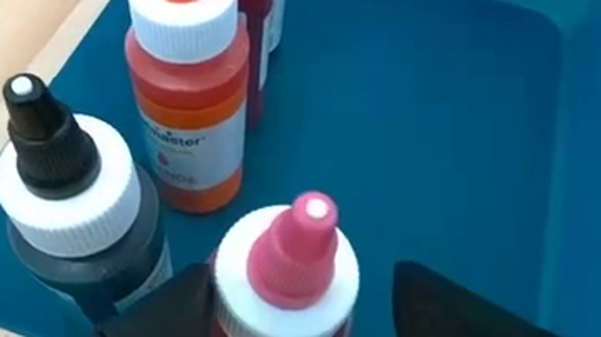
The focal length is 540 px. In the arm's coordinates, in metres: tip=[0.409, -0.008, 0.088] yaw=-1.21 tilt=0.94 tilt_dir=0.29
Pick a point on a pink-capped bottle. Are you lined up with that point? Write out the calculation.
Pink-capped bottle: at (284, 262)
Where the gripper would land if it went straight down: (307, 289)
Offset right in the picture ≈ -0.007 m
Offset up in the picture ≈ -0.005 m, ignoring height (the point only appears above the landing spot because of the viewpoint)
Picture right, in the arm's axes = (cos(yaw), sin(yaw)) = (cos(-1.21), sin(-1.21)) = (0.353, -0.936)
Picture up, in the arm's axes = (-sin(yaw), cos(yaw)) = (0.936, 0.353)
Move = offset right × picture right + offset up × picture up = -0.007 × (0.353, -0.936) + (-0.005) × (0.936, 0.353) = (-0.007, 0.005) m
Goal = tip + move = (0.409, -0.008) + (-0.007, 0.005) = (0.402, -0.003) m
Distance to move = √((-0.007)² + 0.005²) = 0.009 m
Lined up (within 0.02 m)? 0.009 < 0.02, so yes
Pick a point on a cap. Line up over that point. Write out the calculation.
Cap: at (65, 179)
Where the gripper would land if it went straight down: (307, 289)
Offset right in the picture ≈ -0.048 m
Offset up in the picture ≈ 0.013 m
Picture right, in the arm's axes = (cos(yaw), sin(yaw)) = (cos(-1.21), sin(-1.21)) = (0.353, -0.936)
Picture up, in the arm's axes = (-sin(yaw), cos(yaw)) = (0.936, 0.353)
Move = offset right × picture right + offset up × picture up = -0.048 × (0.353, -0.936) + 0.013 × (0.936, 0.353) = (-0.005, 0.050) m
Goal = tip + move = (0.409, -0.008) + (-0.005, 0.050) = (0.404, 0.042) m
Distance to move = √((-0.005)² + 0.050²) = 0.050 m
Already lined up (within 0.02 m)? 0.050 ≥ 0.02, so no
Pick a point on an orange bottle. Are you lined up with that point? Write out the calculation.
Orange bottle: at (189, 40)
Where the gripper would land if it went straight down: (307, 289)
Offset right in the picture ≈ -0.028 m
Offset up in the picture ≈ 0.060 m
Picture right, in the arm's axes = (cos(yaw), sin(yaw)) = (cos(-1.21), sin(-1.21)) = (0.353, -0.936)
Picture up, in the arm's axes = (-sin(yaw), cos(yaw)) = (0.936, 0.353)
Move = offset right × picture right + offset up × picture up = -0.028 × (0.353, -0.936) + 0.060 × (0.936, 0.353) = (0.046, 0.047) m
Goal = tip + move = (0.409, -0.008) + (0.046, 0.047) = (0.455, 0.039) m
Distance to move = √(0.046² + 0.047²) = 0.066 m
Lined up (within 0.02 m)? 0.066 ≥ 0.02, so no
